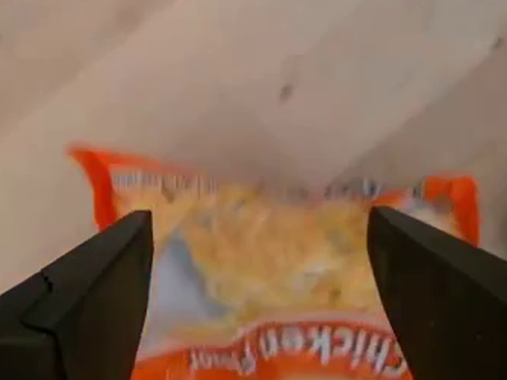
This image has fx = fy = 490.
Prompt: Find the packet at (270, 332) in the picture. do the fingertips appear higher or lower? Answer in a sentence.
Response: The fingertips are higher in the picture.

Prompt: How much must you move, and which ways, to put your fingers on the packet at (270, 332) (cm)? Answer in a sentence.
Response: 0.6 centimetres right, 4.1 centimetres down and 1.3 centimetres forward to get there.

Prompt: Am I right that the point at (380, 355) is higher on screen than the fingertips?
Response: No.

